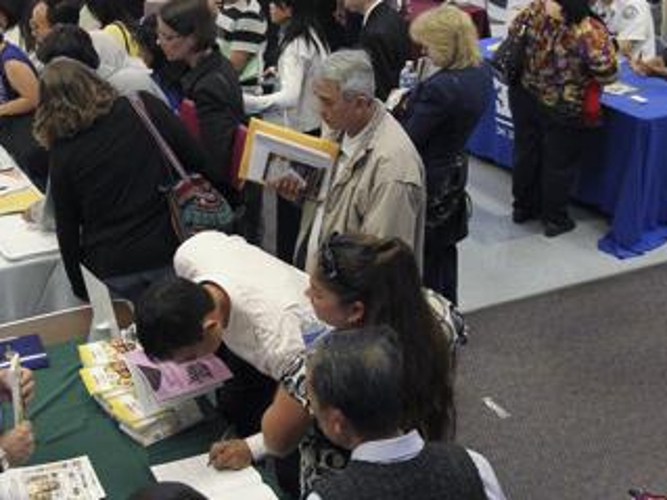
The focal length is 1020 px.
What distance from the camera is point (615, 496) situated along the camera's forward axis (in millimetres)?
3416

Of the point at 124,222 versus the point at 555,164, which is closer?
the point at 124,222

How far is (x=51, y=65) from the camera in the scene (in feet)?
10.1

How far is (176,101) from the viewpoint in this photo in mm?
4073

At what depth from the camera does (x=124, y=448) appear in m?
2.44

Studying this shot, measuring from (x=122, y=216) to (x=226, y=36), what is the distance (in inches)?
67.4

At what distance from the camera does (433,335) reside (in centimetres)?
213

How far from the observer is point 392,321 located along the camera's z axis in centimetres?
209

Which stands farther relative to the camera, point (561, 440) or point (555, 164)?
point (555, 164)

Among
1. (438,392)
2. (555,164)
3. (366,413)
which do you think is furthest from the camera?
(555,164)

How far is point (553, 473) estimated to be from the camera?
3.52m

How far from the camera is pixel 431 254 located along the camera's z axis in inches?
160

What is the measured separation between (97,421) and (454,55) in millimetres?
2031

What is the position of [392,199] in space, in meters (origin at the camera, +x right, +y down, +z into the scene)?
(0.17, -0.15, 3.07)

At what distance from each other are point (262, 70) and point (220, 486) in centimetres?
302

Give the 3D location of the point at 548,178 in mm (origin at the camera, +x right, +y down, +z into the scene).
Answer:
(1062, -354, 5139)

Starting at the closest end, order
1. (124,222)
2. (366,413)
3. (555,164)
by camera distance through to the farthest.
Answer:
(366,413), (124,222), (555,164)

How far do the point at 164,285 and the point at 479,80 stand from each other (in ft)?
6.62

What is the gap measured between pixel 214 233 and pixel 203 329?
1.87 feet

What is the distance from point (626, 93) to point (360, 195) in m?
2.56

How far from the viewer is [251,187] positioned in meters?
4.19

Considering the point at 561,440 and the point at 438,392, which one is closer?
the point at 438,392

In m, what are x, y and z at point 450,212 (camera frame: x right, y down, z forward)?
(0.45, -0.14, 3.94)
